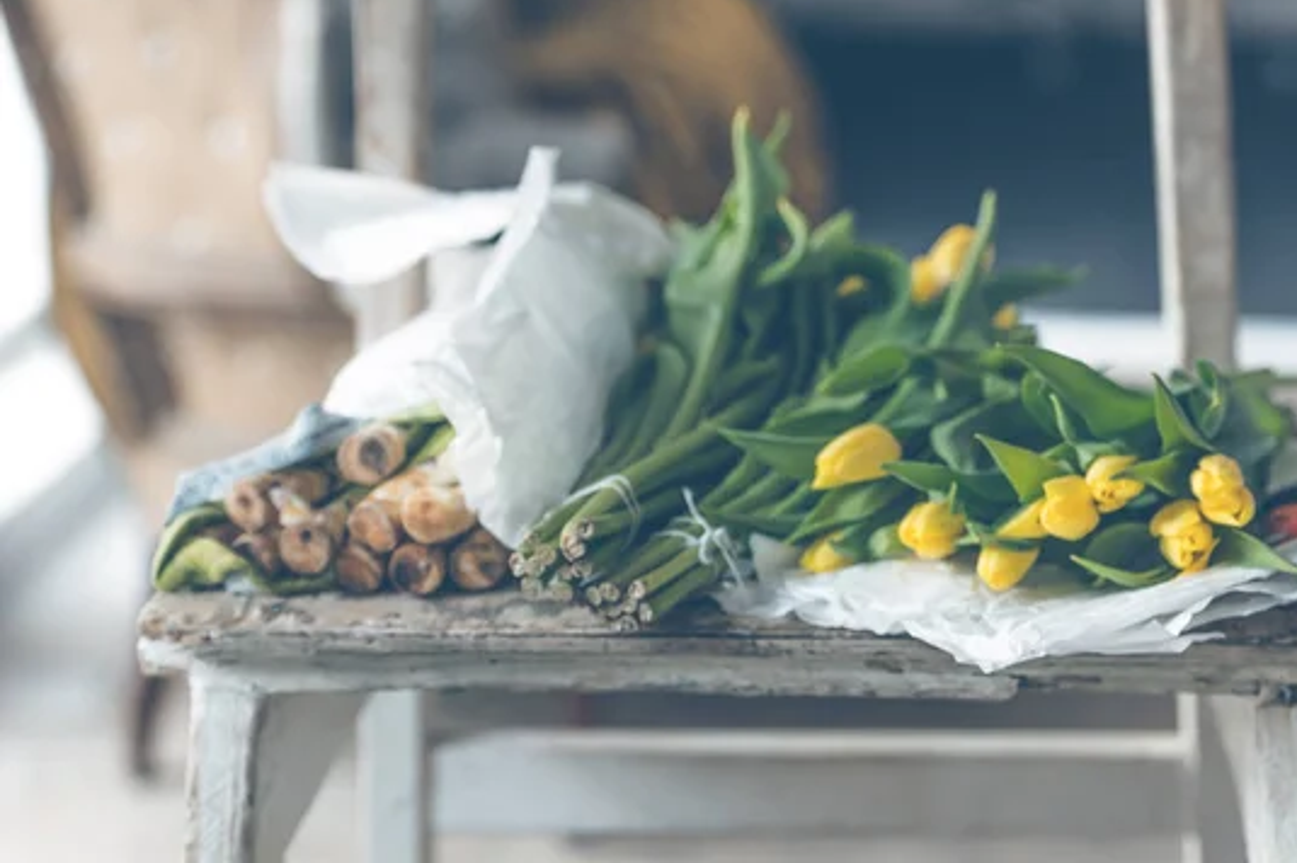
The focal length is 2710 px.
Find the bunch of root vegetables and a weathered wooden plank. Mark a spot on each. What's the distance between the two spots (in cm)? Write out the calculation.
Bunch of root vegetables: at (343, 524), depth ≈ 100.5 cm
Weathered wooden plank: at (723, 653), depth ≈ 98.1 cm
Difference in the image plane ≈ 14.8 cm
Depth difference = 100.5 − 98.1 = 2.4 cm
Distance = √(difference in the image plane² + depth difference²) = √(14.8² + 2.4²) = 15.0 cm
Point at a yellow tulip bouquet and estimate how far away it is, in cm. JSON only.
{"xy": [890, 423], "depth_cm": 101.7}
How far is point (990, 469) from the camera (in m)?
0.99
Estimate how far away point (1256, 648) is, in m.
0.97
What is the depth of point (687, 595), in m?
0.99
